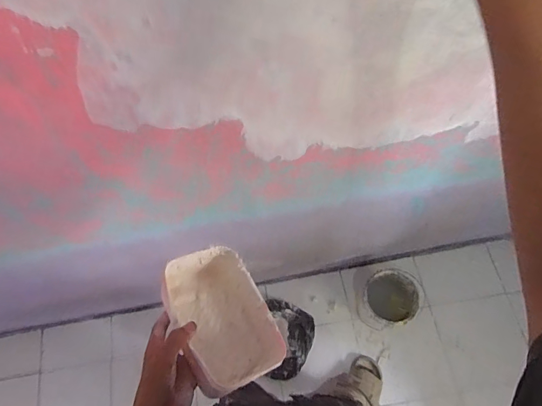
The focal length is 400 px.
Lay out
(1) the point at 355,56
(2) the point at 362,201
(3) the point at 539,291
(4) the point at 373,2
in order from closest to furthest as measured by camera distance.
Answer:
1. (3) the point at 539,291
2. (4) the point at 373,2
3. (1) the point at 355,56
4. (2) the point at 362,201

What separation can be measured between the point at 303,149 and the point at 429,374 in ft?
4.057

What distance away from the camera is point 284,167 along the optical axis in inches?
30.47

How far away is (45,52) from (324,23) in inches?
12.41

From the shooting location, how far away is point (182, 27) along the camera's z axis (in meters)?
0.438

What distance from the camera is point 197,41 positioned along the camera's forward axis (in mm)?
460

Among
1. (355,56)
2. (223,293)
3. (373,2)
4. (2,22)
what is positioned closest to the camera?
(2,22)

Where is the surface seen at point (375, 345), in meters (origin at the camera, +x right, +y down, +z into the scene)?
(0.420, 0.575, 1.589)

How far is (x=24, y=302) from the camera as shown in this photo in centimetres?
156.3

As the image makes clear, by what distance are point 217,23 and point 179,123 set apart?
18.3 cm

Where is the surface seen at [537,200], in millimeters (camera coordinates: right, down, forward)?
(201, -2, 301)

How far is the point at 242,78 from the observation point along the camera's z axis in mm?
531

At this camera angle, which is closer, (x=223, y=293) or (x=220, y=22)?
(x=220, y=22)

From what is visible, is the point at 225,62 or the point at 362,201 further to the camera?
the point at 362,201

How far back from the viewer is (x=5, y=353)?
62.94 inches

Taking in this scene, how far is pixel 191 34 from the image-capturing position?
1.477ft

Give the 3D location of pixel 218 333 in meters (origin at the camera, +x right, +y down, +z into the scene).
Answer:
(-0.076, 0.190, 0.573)

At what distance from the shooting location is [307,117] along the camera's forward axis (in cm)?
64.8

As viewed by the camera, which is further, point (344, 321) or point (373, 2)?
point (344, 321)

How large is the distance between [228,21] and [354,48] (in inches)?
6.88

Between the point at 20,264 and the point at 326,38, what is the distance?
147.7cm

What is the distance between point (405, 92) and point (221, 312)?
44.4cm

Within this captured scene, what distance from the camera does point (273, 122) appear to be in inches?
25.13
